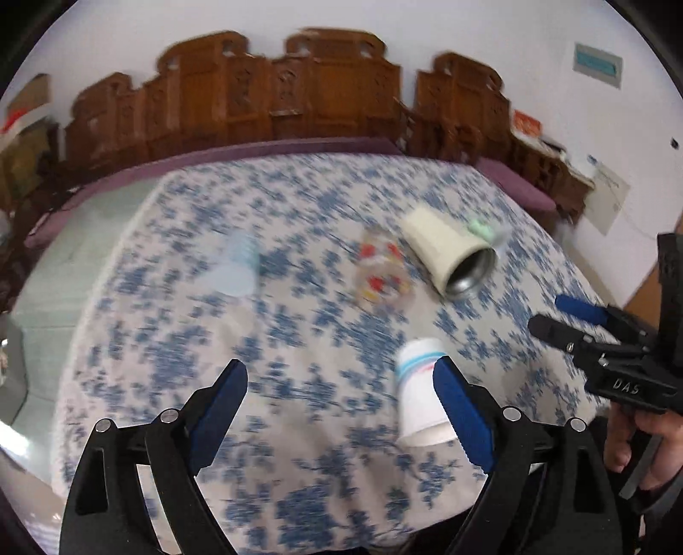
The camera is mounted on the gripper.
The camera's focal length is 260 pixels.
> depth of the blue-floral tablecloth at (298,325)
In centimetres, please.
Maybe 29.1 centimetres.
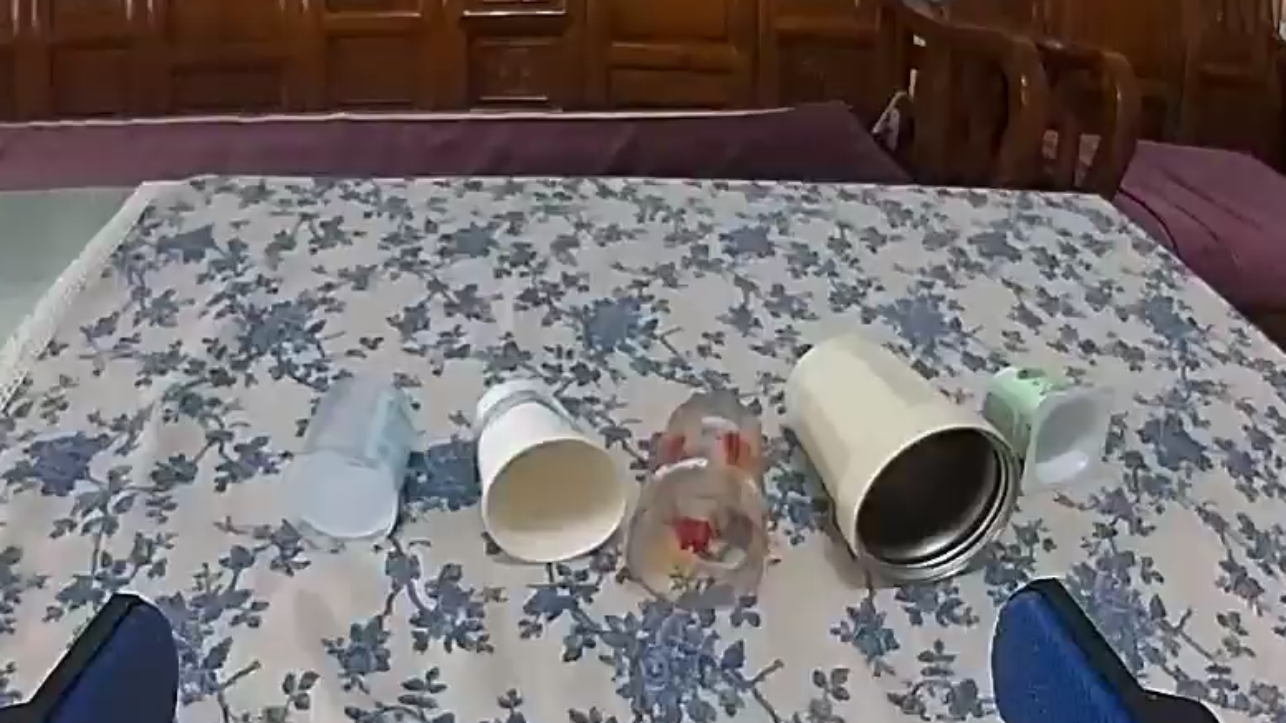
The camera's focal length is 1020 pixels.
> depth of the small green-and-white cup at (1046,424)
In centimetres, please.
Maybe 53.5 centimetres.
